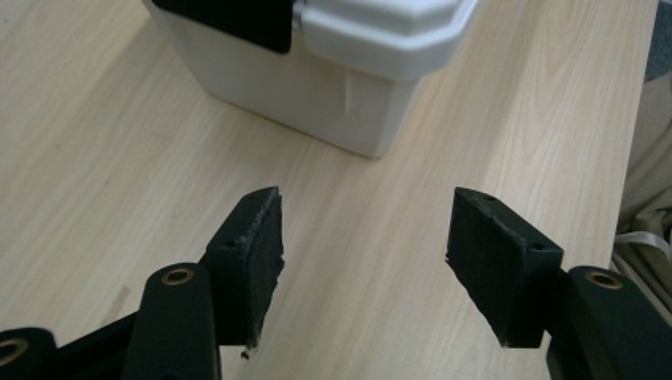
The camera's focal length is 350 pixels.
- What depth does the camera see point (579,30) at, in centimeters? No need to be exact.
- About 29 cm from the camera.
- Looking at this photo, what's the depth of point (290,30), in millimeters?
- The depth is 132 mm.
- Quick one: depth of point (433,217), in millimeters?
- It's about 237 mm away.
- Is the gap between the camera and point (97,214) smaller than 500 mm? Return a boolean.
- true
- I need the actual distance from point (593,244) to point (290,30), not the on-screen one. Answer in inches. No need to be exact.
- 9 in
